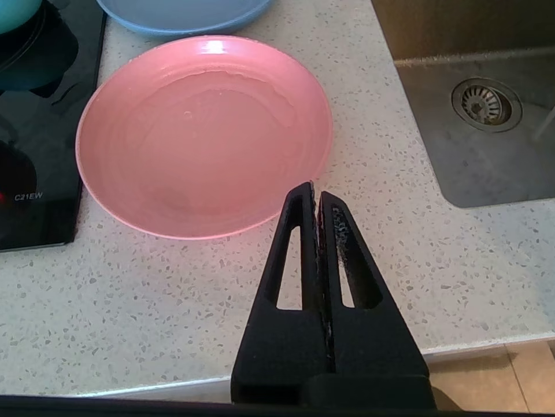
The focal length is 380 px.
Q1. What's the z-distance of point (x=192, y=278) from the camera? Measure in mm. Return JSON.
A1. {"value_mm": 274}

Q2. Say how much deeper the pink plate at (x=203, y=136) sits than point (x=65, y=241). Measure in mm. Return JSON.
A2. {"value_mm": 50}

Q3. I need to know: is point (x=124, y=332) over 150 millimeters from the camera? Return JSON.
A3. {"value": true}

